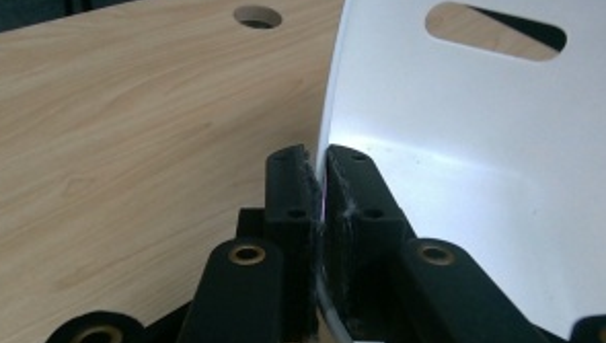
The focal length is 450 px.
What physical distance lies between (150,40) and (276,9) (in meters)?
0.141

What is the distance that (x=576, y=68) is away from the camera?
9.82 inches

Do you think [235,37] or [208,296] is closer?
[208,296]

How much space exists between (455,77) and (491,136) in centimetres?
4.5

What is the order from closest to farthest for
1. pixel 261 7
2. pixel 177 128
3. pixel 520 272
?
pixel 520 272
pixel 177 128
pixel 261 7

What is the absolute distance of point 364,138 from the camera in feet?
0.933

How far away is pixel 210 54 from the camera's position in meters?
0.387

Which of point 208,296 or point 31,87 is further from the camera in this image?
point 31,87

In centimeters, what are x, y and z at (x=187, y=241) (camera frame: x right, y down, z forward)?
(-6.6, 4.0, 25.1)

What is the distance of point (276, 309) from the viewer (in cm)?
6.0

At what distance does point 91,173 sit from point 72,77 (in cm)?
10.7

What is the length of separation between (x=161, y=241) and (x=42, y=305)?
66 mm

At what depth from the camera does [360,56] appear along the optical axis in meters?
0.254

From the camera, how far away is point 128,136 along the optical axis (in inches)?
11.83

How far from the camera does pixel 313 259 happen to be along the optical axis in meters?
0.080

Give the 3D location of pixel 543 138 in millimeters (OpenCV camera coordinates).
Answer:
(140, -19, 269)

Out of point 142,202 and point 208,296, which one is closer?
point 208,296

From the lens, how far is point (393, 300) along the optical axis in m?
0.075

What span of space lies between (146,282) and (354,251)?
0.182 m

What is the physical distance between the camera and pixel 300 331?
8.2 centimetres

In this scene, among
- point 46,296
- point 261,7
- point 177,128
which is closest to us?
point 46,296

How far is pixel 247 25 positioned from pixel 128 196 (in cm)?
25.1

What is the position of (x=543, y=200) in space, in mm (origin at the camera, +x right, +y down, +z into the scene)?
(140, 17, 270)
